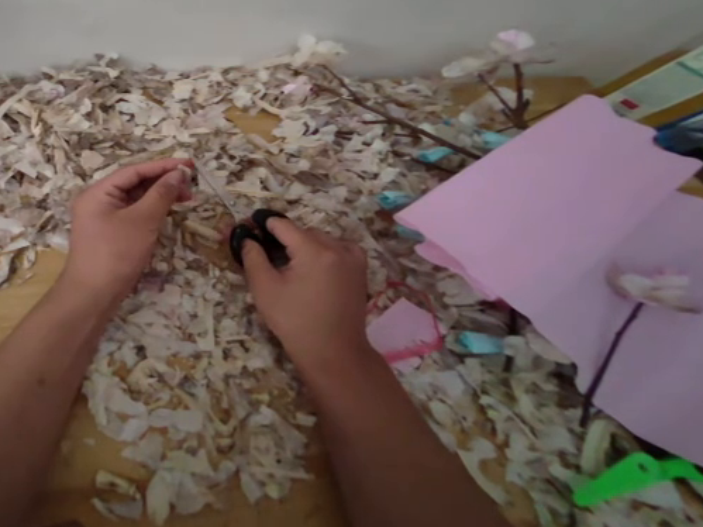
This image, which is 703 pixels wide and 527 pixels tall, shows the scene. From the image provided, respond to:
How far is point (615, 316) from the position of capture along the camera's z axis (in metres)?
0.480

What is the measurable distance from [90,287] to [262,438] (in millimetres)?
165

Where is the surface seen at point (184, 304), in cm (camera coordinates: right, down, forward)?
(-11.2, 4.6, 33.6)

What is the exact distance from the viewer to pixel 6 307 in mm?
274

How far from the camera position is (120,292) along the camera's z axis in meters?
0.273

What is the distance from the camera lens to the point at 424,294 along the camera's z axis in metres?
0.432

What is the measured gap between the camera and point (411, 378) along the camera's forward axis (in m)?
0.403

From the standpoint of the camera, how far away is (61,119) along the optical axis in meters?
0.312

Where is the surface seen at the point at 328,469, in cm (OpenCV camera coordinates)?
(-2.2, 16.2, 34.9)

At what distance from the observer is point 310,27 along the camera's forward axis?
0.442 meters

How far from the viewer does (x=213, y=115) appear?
0.391 m

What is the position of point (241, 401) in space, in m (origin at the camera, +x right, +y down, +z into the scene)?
(-0.071, 0.120, 0.335)

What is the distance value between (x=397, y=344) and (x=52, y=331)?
0.252 metres

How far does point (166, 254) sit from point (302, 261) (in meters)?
0.102

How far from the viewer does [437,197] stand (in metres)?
0.392
